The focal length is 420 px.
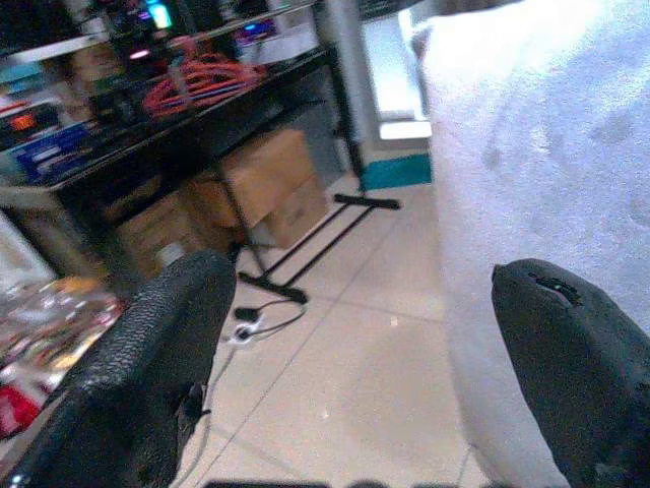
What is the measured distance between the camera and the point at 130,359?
6.1 cm

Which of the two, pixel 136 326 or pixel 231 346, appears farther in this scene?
pixel 231 346

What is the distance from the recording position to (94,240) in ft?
3.524

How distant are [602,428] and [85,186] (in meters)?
1.176

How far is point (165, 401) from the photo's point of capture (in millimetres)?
65

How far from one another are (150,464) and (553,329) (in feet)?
0.239

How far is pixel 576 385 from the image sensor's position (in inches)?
2.81

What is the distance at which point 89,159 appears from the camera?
1097 mm

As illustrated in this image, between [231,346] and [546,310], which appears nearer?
[546,310]

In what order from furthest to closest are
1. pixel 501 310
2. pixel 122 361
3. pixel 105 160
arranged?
pixel 105 160, pixel 501 310, pixel 122 361

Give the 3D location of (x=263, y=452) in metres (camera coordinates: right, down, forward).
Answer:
(-0.160, 0.504, 0.995)

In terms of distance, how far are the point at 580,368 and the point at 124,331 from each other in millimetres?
75

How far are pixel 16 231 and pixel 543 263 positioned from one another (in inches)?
60.64

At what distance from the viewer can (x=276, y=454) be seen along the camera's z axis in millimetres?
981

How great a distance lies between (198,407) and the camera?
0.077 m

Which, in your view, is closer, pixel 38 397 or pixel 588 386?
pixel 588 386

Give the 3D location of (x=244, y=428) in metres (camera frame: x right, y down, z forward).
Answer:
(-0.220, 0.474, 1.059)

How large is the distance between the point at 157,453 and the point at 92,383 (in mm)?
18

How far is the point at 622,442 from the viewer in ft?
0.202

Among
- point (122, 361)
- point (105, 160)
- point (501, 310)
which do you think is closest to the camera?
point (122, 361)

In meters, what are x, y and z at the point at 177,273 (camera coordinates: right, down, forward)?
(-0.033, 0.007, 0.089)

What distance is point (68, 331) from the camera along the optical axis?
1073 millimetres

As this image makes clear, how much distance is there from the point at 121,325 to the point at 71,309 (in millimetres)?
1191
